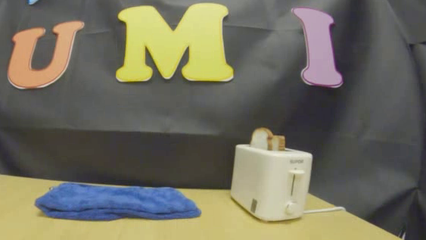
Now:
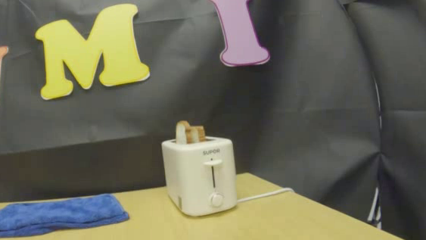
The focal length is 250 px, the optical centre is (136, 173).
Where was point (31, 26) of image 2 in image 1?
[113, 7]
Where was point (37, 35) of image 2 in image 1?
[120, 16]
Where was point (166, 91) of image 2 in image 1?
[245, 96]
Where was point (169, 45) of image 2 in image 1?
[254, 52]
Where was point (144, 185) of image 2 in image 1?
[204, 185]
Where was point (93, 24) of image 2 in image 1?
[182, 17]
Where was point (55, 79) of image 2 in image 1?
[134, 62]
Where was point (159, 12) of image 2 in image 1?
[246, 18]
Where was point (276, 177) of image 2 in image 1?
[327, 197]
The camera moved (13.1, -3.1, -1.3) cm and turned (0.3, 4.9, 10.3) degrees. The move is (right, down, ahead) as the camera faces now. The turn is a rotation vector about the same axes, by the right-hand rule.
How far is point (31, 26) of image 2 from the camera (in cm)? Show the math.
Match in image 1: (113, 7)
Lens distortion: too large to triangulate
Depth ≈ 73.5 cm
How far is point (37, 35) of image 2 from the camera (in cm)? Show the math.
Match in image 1: (120, 16)
Lens distortion: too large to triangulate
Depth ≈ 73.6 cm
